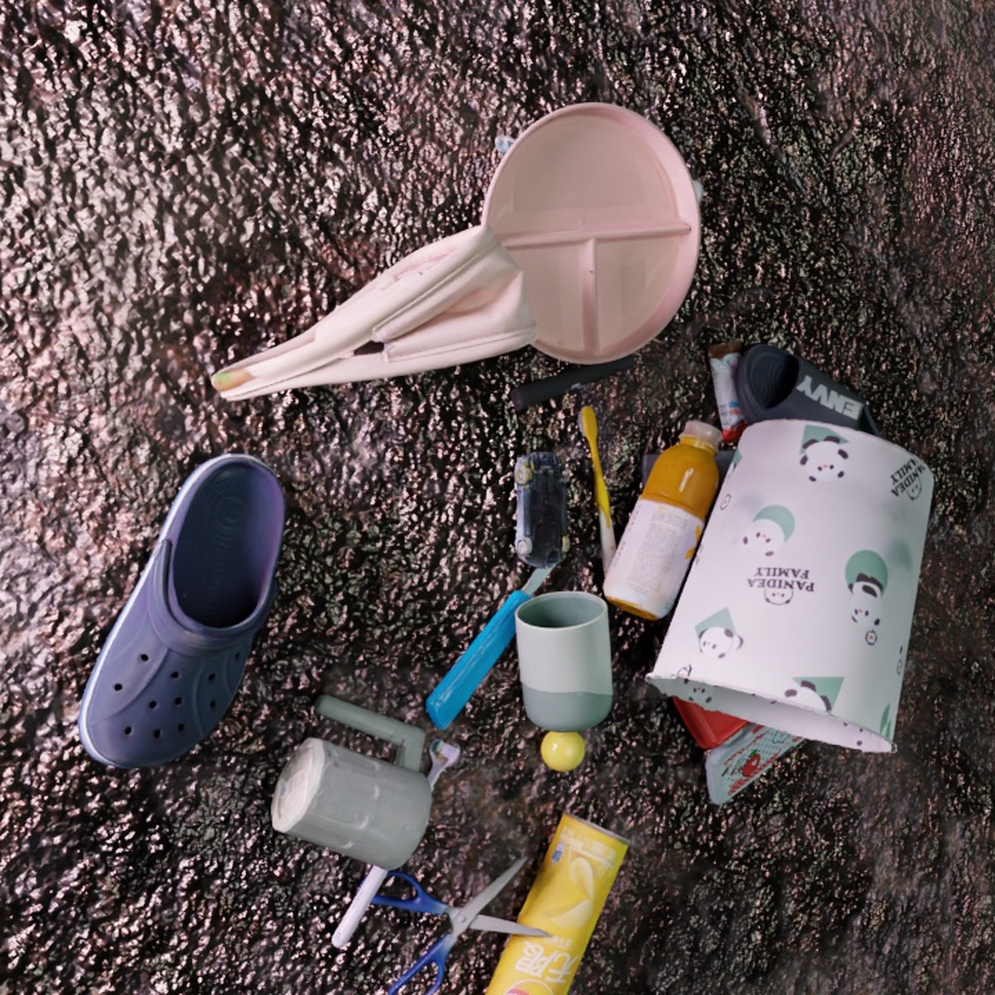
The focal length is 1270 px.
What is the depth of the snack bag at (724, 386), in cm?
126.6
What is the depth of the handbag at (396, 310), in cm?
97.1
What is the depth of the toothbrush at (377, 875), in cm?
108.0
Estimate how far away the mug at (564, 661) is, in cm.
114.6
